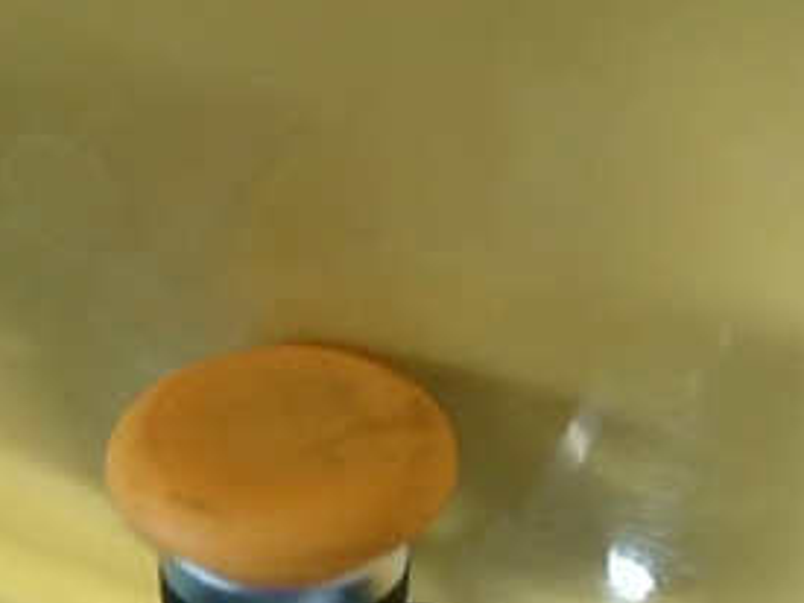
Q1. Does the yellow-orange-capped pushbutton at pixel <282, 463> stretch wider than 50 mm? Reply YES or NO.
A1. NO

